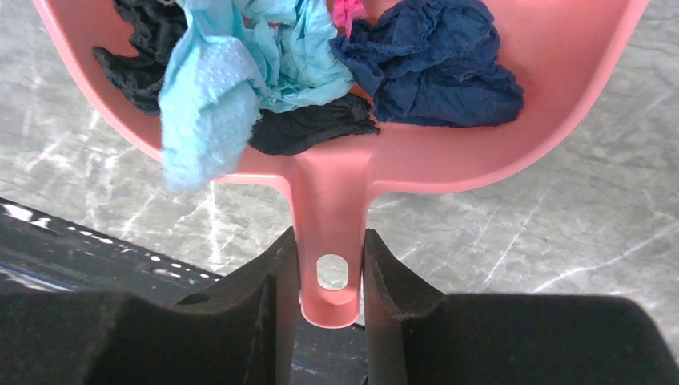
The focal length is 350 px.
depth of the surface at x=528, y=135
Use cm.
approximately 9.8 centimetres
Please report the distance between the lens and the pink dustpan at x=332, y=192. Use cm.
approximately 11.9 centimetres
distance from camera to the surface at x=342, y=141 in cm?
approximately 11.7 centimetres
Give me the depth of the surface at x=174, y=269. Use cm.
approximately 26.7 centimetres
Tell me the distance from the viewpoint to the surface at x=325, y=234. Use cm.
approximately 12.6 centimetres
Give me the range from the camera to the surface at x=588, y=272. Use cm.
approximately 24.4 centimetres
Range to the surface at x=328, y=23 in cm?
approximately 9.4 centimetres
